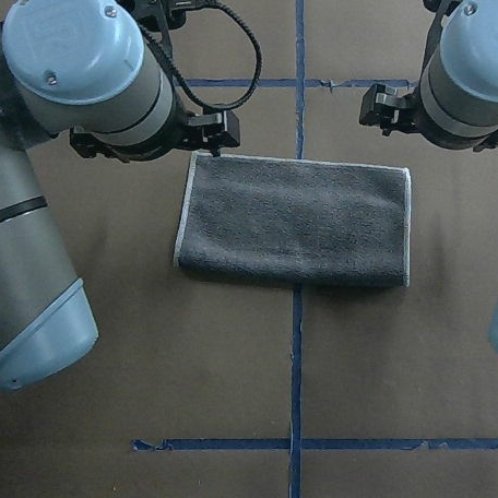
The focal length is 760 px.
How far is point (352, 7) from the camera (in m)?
0.935
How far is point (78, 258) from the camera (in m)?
0.822
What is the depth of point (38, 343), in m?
0.486
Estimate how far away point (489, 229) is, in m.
0.834
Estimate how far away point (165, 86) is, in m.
0.589
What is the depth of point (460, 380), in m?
0.784
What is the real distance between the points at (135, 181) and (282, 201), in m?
0.167
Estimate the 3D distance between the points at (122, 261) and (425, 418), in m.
0.356
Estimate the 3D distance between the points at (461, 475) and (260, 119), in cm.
43.5
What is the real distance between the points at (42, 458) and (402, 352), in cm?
37.2
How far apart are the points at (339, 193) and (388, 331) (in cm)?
15.8
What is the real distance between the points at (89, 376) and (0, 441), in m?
0.103
